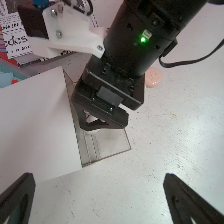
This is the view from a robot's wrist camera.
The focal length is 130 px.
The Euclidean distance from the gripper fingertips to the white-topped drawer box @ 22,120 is 6 in.
